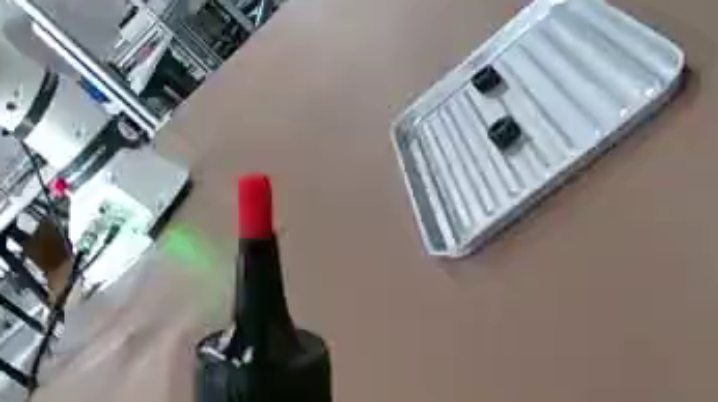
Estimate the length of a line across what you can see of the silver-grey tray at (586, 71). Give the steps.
Real size ~ 20.0 cm
Edges: (411, 198), (639, 21)
Apparent size = sqrt((639 - 411)**2 + (198 - 21)**2) = 289 px
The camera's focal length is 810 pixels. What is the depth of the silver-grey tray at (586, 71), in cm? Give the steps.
Depth = focal length * real size / apparent size = 810 * 20.0 / 289 = 56.1 cm
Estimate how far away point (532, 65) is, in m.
0.632
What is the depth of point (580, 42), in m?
0.600
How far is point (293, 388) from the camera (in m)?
0.115
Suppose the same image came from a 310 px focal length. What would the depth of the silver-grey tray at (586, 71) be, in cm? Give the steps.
Depth = focal length * real size / apparent size = 310 * 20.0 / 289 = 21.5 cm
